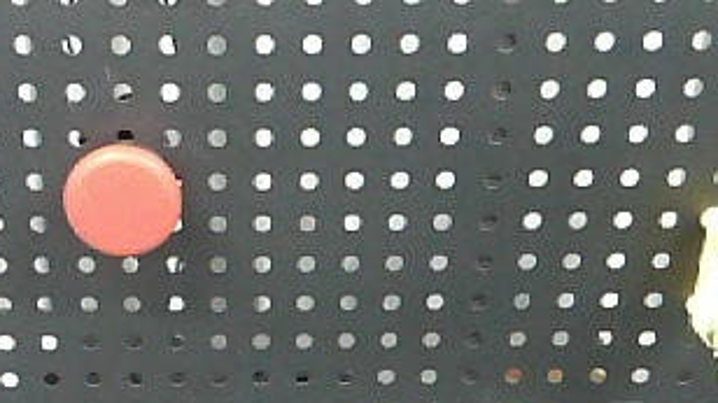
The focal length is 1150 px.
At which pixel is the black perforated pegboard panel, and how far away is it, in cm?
(19, 306), 41.7 cm
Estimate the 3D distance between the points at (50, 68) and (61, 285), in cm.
7.8
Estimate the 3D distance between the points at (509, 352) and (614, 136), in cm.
8.7
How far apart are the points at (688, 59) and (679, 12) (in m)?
0.017
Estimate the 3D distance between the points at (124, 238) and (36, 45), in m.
0.069
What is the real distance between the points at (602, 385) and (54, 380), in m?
0.207
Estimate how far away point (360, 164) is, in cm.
39.4
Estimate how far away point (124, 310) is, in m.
0.420
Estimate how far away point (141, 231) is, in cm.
38.1
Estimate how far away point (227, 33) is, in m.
0.374
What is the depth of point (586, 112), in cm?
38.8
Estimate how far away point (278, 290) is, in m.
0.416
